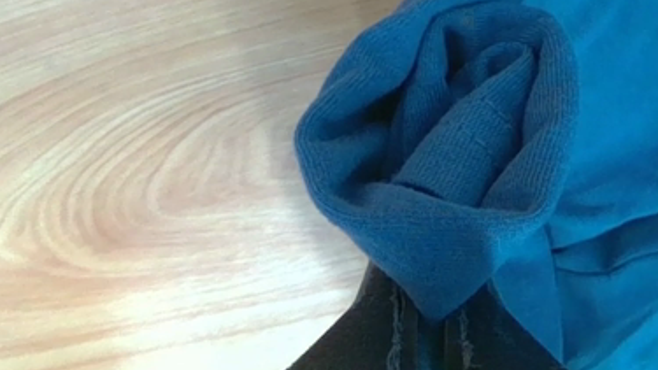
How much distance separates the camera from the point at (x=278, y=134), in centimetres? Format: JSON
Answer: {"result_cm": 17.3}
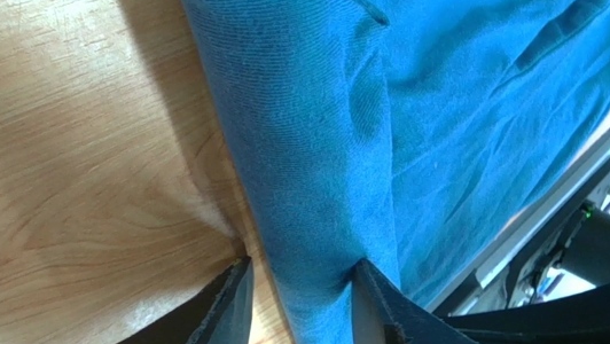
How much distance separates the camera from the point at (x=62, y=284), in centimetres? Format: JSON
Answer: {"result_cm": 10.8}
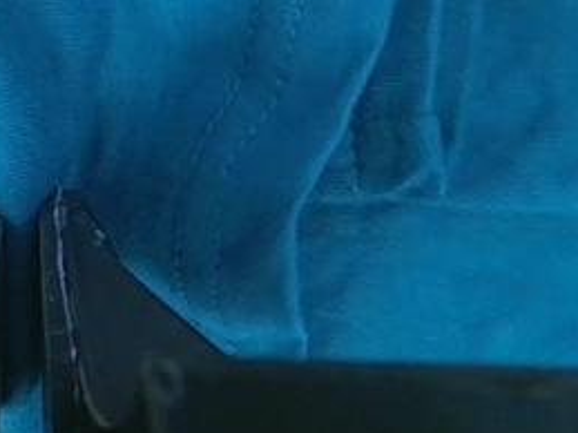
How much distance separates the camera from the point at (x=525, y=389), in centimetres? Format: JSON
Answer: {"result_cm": 3.8}
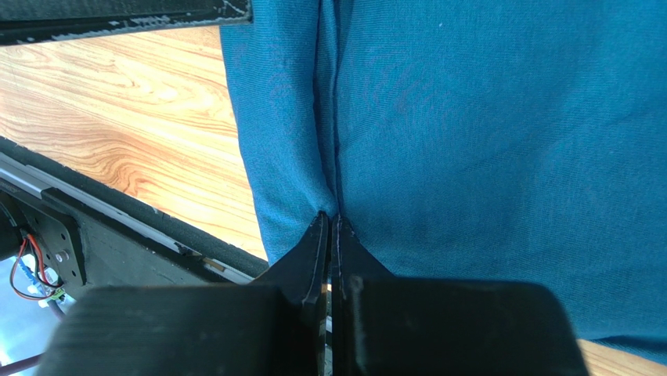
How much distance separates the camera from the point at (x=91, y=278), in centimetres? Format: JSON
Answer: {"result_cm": 29.9}
